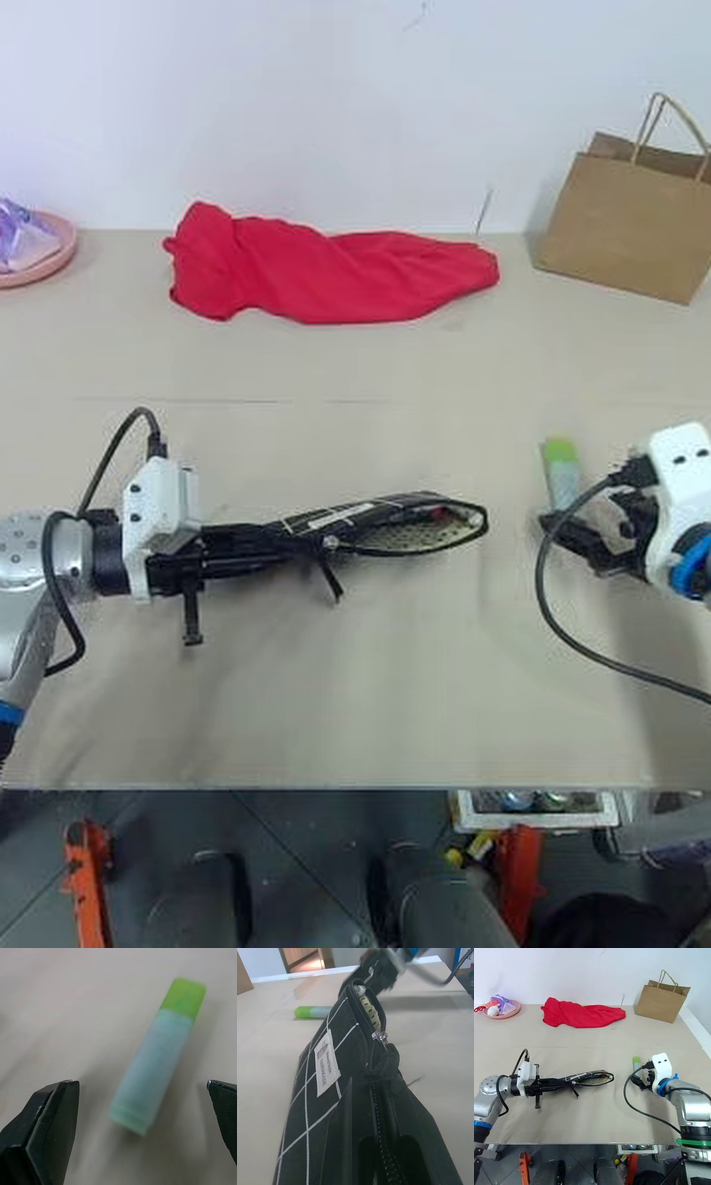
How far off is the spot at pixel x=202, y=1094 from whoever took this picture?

Around 11.1 cm.

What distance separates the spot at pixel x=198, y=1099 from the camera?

Looks like 11.0 cm.

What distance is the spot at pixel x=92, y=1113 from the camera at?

That's 10.7 cm.

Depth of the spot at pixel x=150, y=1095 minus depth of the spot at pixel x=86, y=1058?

Roughly -2.6 cm.

